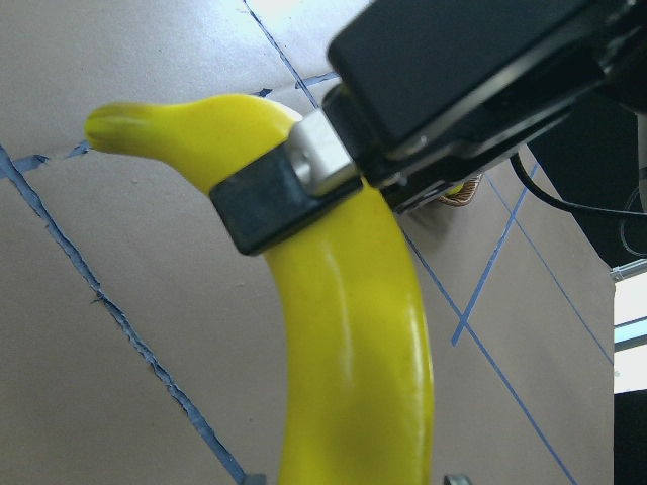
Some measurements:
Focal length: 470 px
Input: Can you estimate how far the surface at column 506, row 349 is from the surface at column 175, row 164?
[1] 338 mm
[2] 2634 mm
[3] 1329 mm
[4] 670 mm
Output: 4
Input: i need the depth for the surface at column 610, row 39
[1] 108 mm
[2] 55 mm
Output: 1
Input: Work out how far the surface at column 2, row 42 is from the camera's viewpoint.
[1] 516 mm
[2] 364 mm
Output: 2
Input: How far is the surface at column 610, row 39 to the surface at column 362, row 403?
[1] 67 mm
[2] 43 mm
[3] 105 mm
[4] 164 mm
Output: 3
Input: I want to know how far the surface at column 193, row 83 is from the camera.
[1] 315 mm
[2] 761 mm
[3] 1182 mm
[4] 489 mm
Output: 4
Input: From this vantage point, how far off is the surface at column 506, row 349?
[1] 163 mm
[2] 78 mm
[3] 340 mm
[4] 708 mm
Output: 4
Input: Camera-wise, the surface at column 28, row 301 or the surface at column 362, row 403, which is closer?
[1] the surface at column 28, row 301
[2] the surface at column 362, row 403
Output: 2
